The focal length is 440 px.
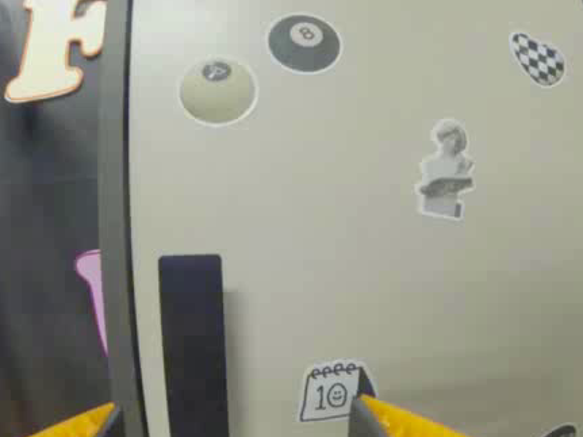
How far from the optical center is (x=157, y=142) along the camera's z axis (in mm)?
237

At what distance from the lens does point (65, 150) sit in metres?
0.782

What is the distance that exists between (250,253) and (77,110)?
74.4cm

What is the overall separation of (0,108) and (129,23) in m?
0.757

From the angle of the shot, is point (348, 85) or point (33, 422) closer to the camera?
point (348, 85)

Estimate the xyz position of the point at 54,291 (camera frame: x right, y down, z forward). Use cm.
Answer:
(-44.5, 15.8, 74.3)

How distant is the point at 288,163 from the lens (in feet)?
0.788

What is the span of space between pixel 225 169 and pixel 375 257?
9.8 cm

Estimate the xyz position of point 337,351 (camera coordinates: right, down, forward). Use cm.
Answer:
(2.6, 8.2, 23.2)

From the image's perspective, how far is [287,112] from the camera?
0.243m

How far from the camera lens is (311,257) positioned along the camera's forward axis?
0.236 m

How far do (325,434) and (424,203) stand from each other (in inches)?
6.34

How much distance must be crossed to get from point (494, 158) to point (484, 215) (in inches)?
1.61

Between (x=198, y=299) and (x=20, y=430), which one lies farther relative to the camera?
(x=20, y=430)

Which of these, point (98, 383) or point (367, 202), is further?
point (98, 383)

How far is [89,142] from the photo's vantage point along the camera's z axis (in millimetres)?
789

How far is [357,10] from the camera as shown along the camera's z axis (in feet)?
0.833

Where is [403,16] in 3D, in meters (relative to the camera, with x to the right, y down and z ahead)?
(0.077, -0.150, 0.256)

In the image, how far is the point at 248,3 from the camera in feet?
0.817

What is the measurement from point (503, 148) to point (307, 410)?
0.213 metres

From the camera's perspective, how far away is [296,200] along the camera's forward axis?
238 mm
